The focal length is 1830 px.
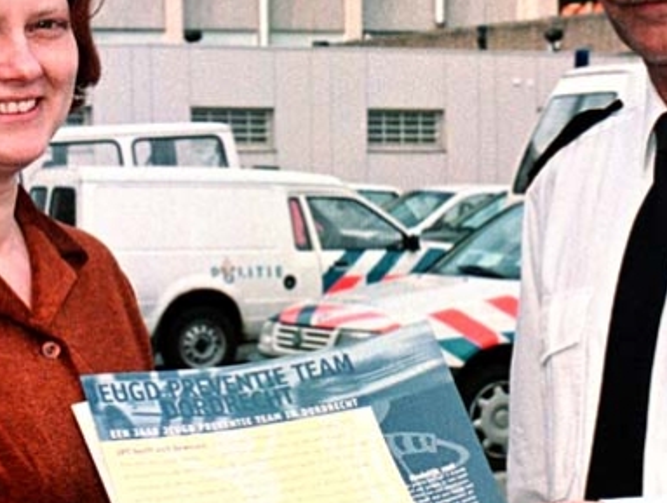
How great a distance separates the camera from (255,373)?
6.88 ft

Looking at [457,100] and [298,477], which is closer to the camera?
[298,477]

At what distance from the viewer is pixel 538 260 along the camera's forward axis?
9.20 ft

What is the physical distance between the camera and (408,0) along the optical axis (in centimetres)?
4061

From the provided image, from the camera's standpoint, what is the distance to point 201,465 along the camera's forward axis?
2.00 metres

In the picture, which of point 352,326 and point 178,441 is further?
point 352,326

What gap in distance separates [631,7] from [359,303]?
9068mm

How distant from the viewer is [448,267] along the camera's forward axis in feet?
38.8

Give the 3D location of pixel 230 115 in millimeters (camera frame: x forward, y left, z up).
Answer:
(31481, 1762, 2332)

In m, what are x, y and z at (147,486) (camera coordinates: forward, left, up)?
(1.97, 0.20, -0.25)

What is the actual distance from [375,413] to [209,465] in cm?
22

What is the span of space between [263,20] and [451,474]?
37910 millimetres

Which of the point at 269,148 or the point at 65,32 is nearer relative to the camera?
the point at 65,32

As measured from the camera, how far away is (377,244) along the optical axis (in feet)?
54.8

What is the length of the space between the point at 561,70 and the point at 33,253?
31059 millimetres

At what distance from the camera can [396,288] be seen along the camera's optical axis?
458 inches

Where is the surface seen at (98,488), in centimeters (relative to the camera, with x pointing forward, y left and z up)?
(219, 28, -28)

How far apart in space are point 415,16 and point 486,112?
8391mm

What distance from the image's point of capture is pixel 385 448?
210 centimetres

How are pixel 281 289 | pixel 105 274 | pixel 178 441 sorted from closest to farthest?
pixel 178 441, pixel 105 274, pixel 281 289

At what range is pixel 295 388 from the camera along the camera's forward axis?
2.10 metres

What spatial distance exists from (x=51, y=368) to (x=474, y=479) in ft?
1.75

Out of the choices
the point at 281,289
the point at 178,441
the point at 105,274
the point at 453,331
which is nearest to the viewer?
the point at 178,441
